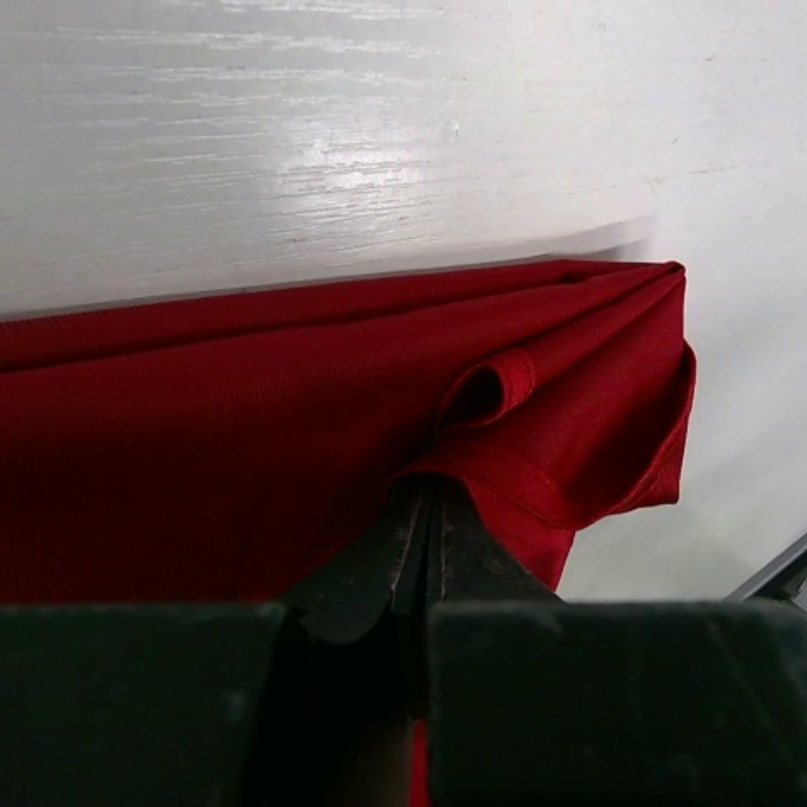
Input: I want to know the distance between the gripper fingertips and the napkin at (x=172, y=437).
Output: 6.7 cm
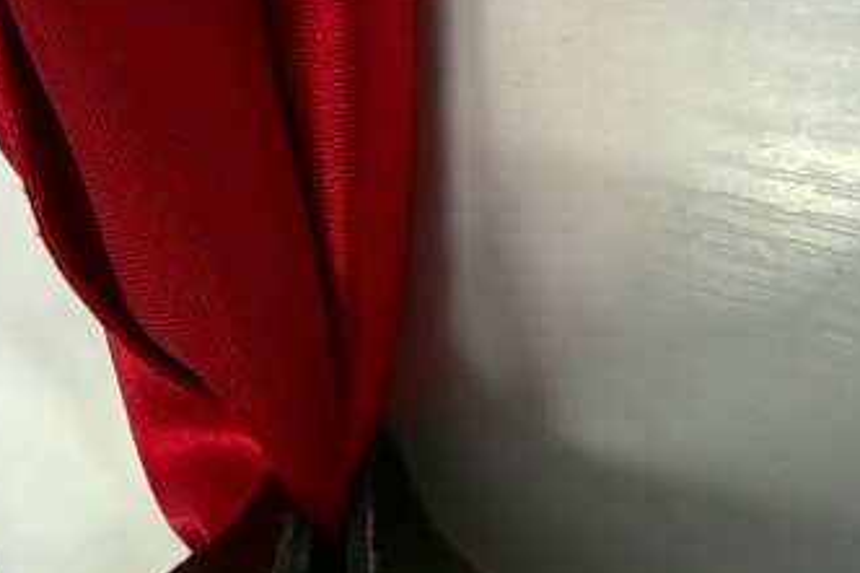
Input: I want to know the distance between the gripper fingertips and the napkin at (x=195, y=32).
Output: 6.6 cm
